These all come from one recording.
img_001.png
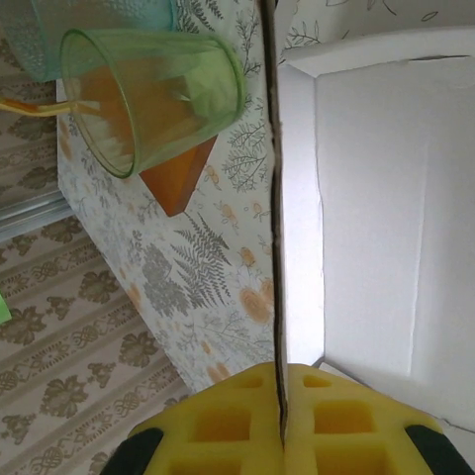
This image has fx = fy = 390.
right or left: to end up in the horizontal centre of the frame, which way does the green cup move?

right

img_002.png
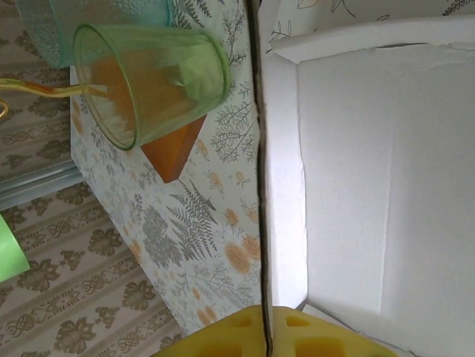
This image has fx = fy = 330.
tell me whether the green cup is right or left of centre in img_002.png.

left

